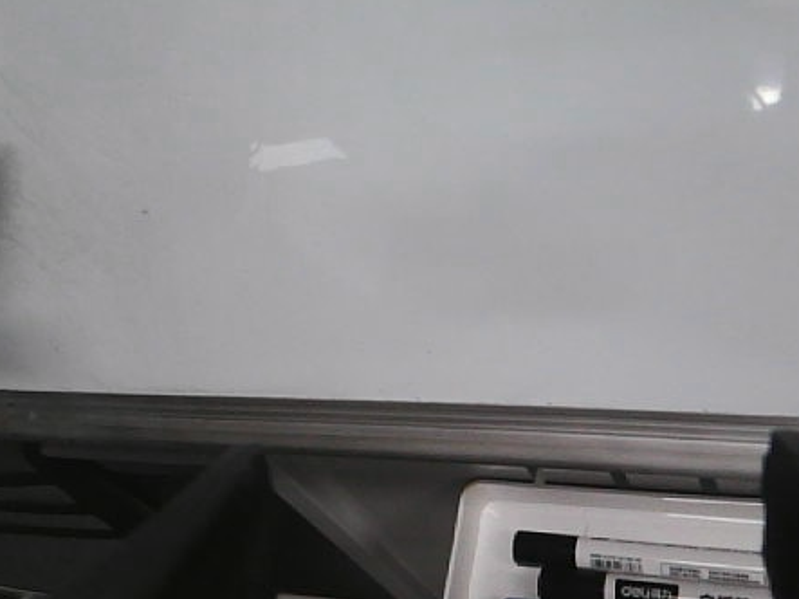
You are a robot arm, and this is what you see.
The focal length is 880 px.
required lateral move for the marker seen at (534, 547)	right
the marker seen at (534, 547) approach depth from the gripper tips (cm)	25
